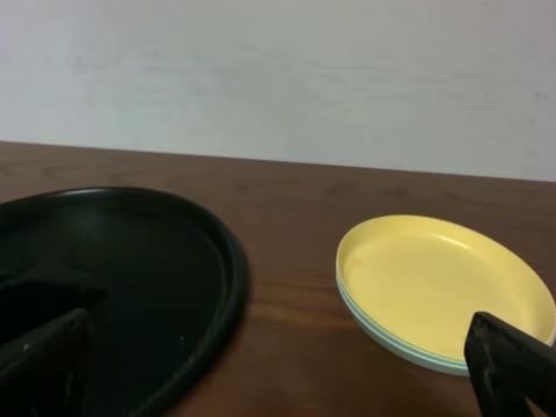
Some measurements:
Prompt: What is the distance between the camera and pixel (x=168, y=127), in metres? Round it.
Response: 0.63 m, roughly.

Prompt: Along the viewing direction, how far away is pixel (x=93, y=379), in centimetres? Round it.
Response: It's roughly 27 cm from the lens.

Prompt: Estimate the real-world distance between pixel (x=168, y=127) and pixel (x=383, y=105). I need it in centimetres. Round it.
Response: Around 35 cm, point to point.

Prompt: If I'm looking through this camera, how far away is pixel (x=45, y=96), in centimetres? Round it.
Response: The depth is 63 cm.

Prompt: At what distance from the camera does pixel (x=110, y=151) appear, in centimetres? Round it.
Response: 64 cm from the camera.

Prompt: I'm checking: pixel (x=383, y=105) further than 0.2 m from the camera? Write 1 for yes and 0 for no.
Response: 1

